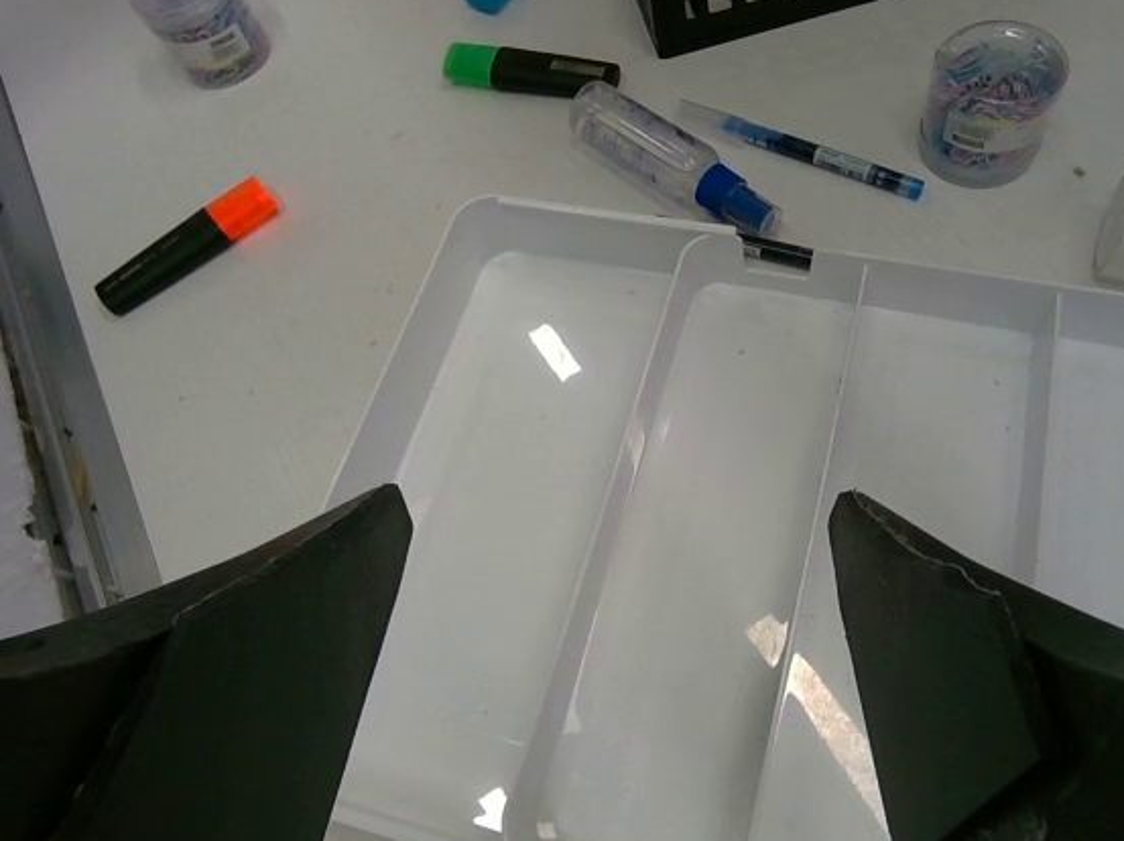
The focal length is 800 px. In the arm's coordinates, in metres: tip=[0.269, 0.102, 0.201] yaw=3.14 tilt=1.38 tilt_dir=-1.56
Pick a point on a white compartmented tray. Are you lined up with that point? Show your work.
White compartmented tray: at (625, 415)
Spot straight below the gripper: (679, 686)
Error right in the image ≈ -0.023 m
Error up in the image ≈ 0.120 m
Image right, in the arm's axes = (cos(yaw), sin(yaw)) = (cos(3.14), sin(3.14)) = (-1.000, 0.002)
Image up, in the arm's axes = (-sin(yaw), cos(yaw)) = (-0.002, -1.000)
Move = error right · image right + error up · image up = -0.023 · (-1.000, 0.002) + 0.120 · (-0.002, -1.000) = (0.023, -0.120) m
Goal = tip + move = (0.269, 0.102) + (0.023, -0.120) = (0.292, -0.018) m
Distance to move = √(0.023² + (-0.120)²) = 0.122 m
Lined up (within 0.02 m)? 0.122 ≥ 0.02, so no
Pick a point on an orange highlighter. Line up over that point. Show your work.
Orange highlighter: at (246, 206)
Spot straight below the gripper: (679, 686)
Error right in the image ≈ -0.237 m
Error up in the image ≈ 0.258 m
Image right, in the arm's axes = (cos(yaw), sin(yaw)) = (cos(3.14), sin(3.14)) = (-1.000, 0.002)
Image up, in the arm's axes = (-sin(yaw), cos(yaw)) = (-0.002, -1.000)
Move = error right · image right + error up · image up = -0.237 · (-1.000, 0.002) + 0.258 · (-0.002, -1.000) = (0.236, -0.258) m
Goal = tip + move = (0.269, 0.102) + (0.236, -0.258) = (0.505, -0.156) m
Distance to move = √(0.236² + (-0.258)²) = 0.350 m
Lined up to begin with (within 0.02 m)? 0.350 ≥ 0.02, so no
